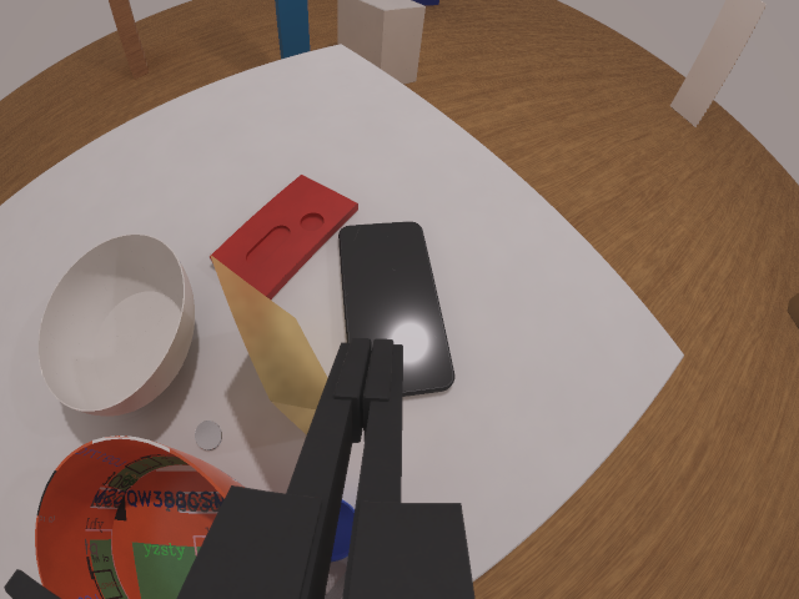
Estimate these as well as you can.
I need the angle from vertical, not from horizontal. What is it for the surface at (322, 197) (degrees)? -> 90 deg
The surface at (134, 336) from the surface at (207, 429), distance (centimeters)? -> 11.0 centimetres
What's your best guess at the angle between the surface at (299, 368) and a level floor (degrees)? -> 73 deg
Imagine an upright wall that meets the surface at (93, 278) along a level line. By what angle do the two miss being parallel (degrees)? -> 18 deg
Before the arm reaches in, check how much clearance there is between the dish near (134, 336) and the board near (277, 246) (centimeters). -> 3.3 centimetres
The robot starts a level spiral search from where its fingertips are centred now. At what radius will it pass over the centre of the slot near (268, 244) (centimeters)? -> 17.0 centimetres
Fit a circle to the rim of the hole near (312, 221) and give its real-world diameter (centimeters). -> 2.2 centimetres
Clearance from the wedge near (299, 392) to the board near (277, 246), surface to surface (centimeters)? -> 2.3 centimetres
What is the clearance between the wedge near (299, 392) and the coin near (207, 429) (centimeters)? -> 5.6 centimetres
